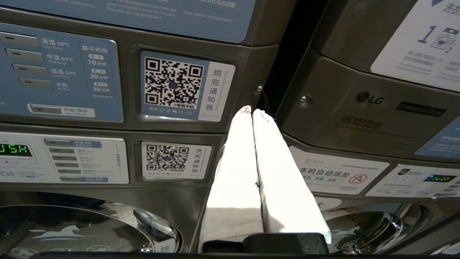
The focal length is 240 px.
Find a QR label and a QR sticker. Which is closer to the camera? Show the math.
QR label: at (173, 160), depth ~ 36.1 cm
QR sticker: at (173, 77), depth ~ 26.0 cm
Depths: 26.0 < 36.1
Closer to the camera: QR sticker
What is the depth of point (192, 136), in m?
0.328
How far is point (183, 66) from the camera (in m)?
0.251
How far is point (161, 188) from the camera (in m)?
0.411
